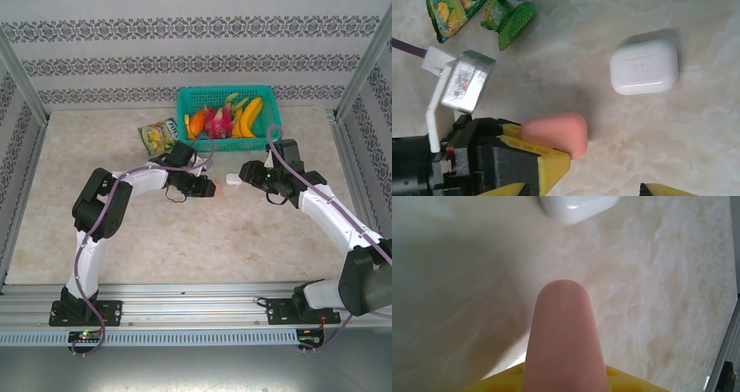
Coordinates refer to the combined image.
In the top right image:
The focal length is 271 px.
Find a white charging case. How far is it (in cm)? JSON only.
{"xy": [644, 67], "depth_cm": 22.5}
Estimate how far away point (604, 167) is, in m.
0.256
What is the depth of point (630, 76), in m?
0.232
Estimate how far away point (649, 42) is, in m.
0.228
